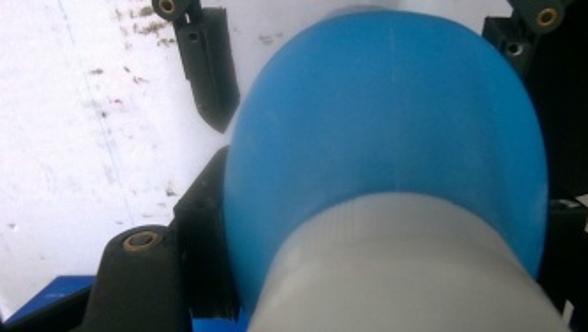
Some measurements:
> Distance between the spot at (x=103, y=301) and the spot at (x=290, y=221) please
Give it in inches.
1.5 in
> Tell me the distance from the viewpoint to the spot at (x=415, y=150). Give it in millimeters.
78 mm
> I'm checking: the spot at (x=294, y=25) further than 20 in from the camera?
no
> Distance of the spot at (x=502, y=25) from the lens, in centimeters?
11.7 cm
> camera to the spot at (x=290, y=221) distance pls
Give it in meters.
0.082 m
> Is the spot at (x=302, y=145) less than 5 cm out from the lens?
no
